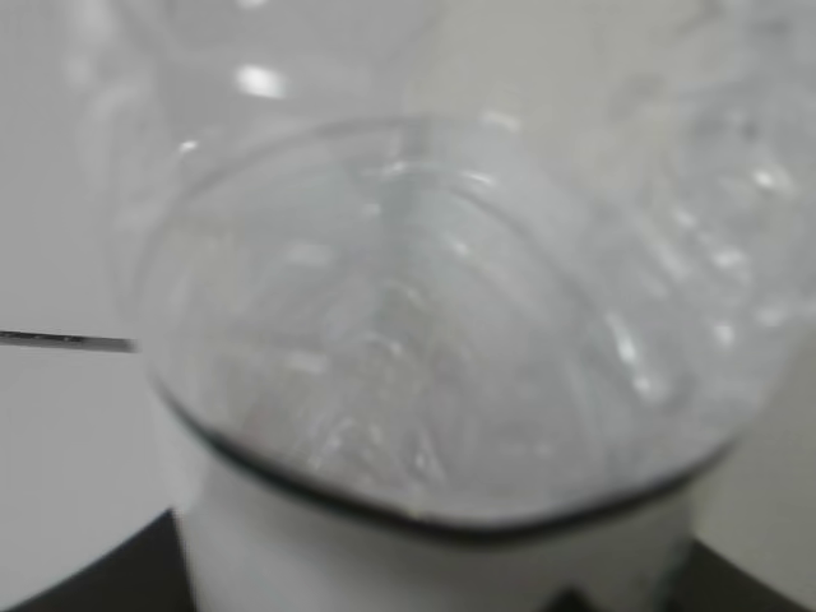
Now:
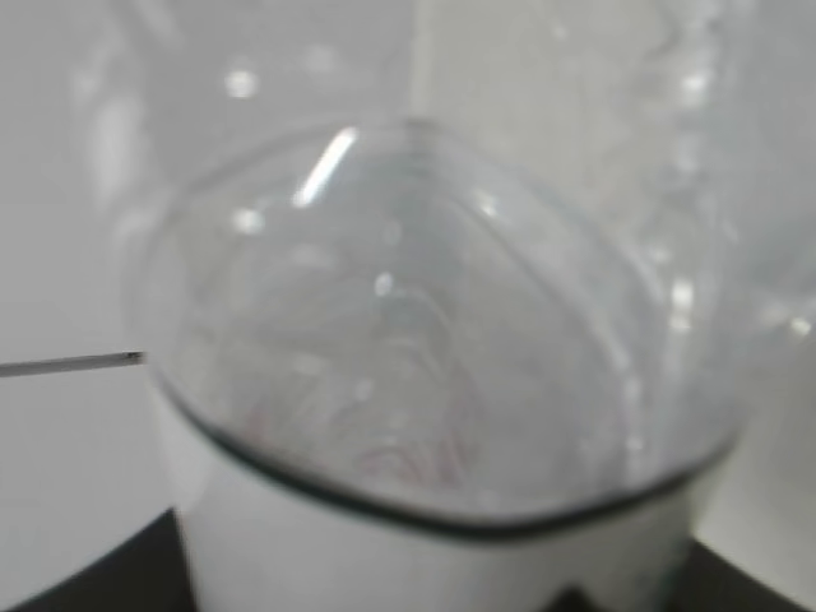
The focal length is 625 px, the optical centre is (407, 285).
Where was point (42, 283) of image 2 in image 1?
out of view
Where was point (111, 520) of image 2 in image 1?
out of view
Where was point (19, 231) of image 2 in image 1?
out of view
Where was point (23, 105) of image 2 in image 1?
out of view
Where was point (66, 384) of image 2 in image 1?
out of view
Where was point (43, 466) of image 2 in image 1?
out of view
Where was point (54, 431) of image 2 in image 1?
out of view
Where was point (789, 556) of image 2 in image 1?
out of view
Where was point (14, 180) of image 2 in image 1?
out of view
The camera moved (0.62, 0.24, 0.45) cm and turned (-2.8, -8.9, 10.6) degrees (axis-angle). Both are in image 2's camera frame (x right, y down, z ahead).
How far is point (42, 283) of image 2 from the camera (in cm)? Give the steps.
In image 1: out of view, so can't triangulate
Estimated depth ≈ 35.4 cm
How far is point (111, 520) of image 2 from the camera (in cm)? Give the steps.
In image 1: out of view, so can't triangulate
Estimated depth ≈ 37.4 cm
